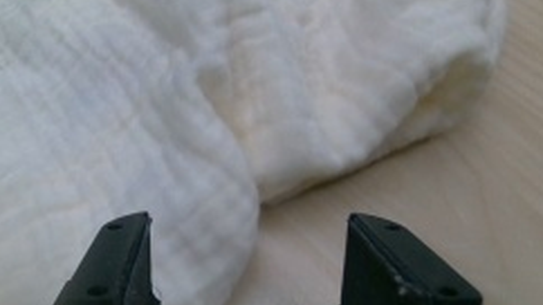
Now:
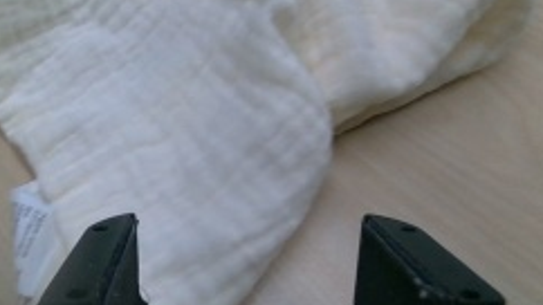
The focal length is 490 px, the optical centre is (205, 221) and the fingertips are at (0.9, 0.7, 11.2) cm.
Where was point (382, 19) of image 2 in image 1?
[327, 79]
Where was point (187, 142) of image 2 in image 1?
[104, 208]
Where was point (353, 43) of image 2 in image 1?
[287, 112]
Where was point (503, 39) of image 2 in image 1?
[461, 105]
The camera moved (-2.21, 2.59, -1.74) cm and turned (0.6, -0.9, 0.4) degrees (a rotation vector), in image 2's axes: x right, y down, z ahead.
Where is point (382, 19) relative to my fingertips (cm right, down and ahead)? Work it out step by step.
In image 1: (327, 79)
Lens distortion: small
Without the rotation = (327, 79) rotated by (-0.6, 0.9, -0.4) degrees = (334, 83)
Parallax in y = 83 - 19 = 64 px
Pixels from centre = 83 - 221 = -138 px
Depth = (focal length * move down - pixels from centre * move ahead) / parallax = (490 * 2.59 - (-138) * (-1.74)) / 64 = (1269.1 - 240.12) / 64 = 1028.98 / 64 = 16.1 cm
Right of the camera = (x - centre x) * depth / focal length = (382 - 205) * 16.1 / 490 = 5.8 cm
Down from the camera = (y - centre y) * depth / focal length = (19 - 221) * 16.1 / 490 = -6.6 cm
From the fingertips = (right, down, depth) - fingertips = (5.8, -6.6, 16.1) - (0.9, 0.7, 11.2) = (4.9, -7.3, 4.9) cm
Between the fingers? no
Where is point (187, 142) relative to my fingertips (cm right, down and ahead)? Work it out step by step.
In image 1: (104, 208)
Lens distortion: small
Without the rotation = (104, 208) rotated by (-0.6, 0.9, -0.4) degrees = (112, 214)
Parallax in x = 112 - 187 = -75 px
Pixels from centre = 112 - 205 = -93 px
Depth = (focal length * move right - pixels from centre * move ahead) / parallax = (490 * (-2.21) - (-93) * (-1.74)) / (-75) = (-1082.9 - 161.82) / (-75) = -1244.72 / (-75) = 16.6 cm
Right of the camera = (x - centre x) * depth / focal length = (187 - 205) * 16.6 / 490 = -0.6 cm
Down from the camera = (y - centre y) * depth / focal length = (142 - 221) * 16.6 / 490 = -2.7 cm
From the fingertips = (right, down, depth) - fingertips = (-0.6, -2.7, 16.6) - (0.9, 0.7, 11.2) = (-1.5, -3.4, 5.4) cm
Between the fingers? no
